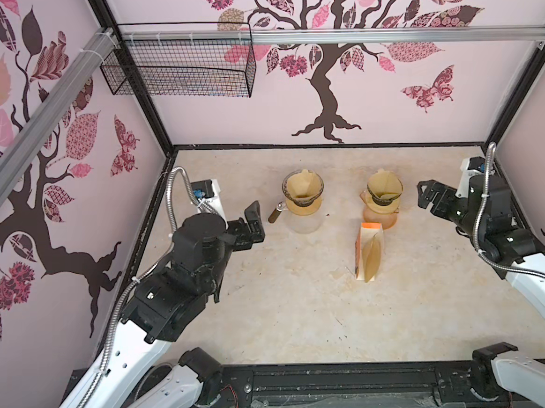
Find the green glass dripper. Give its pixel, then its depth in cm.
(387, 198), 95.2 cm
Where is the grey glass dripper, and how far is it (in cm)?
(303, 200), 87.6 cm
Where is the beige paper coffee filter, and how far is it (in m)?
(305, 182), 0.929 m
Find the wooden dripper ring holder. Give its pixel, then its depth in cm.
(304, 211), 91.6 cm
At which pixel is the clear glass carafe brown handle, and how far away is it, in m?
(301, 224), 1.025 m
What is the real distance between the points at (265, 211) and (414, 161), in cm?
54.4
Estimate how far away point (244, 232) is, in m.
0.598
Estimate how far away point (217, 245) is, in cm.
48.1
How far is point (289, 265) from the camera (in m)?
0.947
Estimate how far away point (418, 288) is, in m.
0.915
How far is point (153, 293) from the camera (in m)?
0.459
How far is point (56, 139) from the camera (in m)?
0.734
